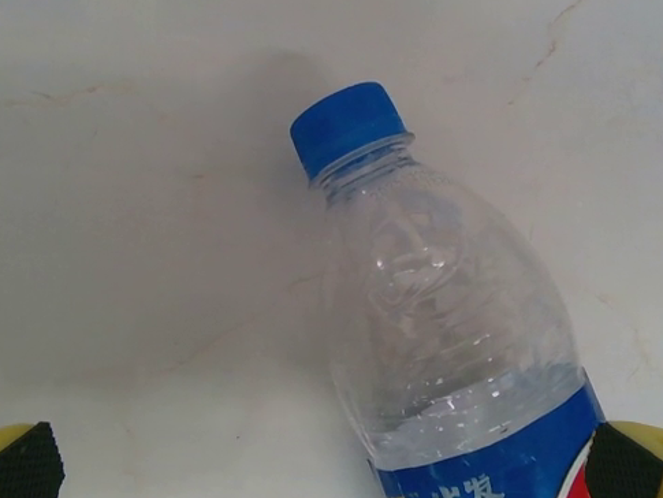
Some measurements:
> Suppose wrapping paper unrolled sideways across the frame reached the blue cap at <357, 116> first and the bottle at <464, 387> second. Which edge, right or left, did it start at?
left
> If the blue cap at <357, 116> and the bottle at <464, 387> swapped places, which one would move leftward in the picture, the blue cap at <357, 116> or the bottle at <464, 387>?
the bottle
> Taking the top-left corner as the origin, which would have the minimum y pixel coordinate, the blue cap at <357, 116> or the bottle at <464, 387>?
the blue cap
